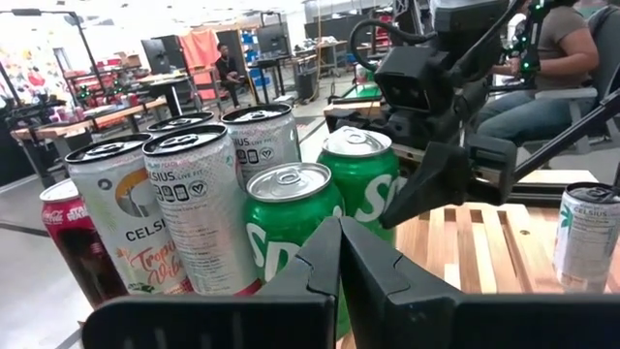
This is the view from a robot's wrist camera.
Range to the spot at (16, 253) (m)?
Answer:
2.519 metres
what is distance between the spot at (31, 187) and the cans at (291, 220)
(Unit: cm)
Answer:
516.1 centimetres
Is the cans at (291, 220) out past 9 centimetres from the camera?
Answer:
yes
